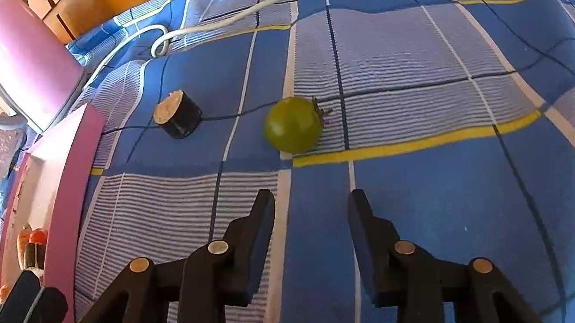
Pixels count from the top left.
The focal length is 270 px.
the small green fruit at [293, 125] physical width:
3.3 cm.
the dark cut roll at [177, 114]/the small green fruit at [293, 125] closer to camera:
The small green fruit.
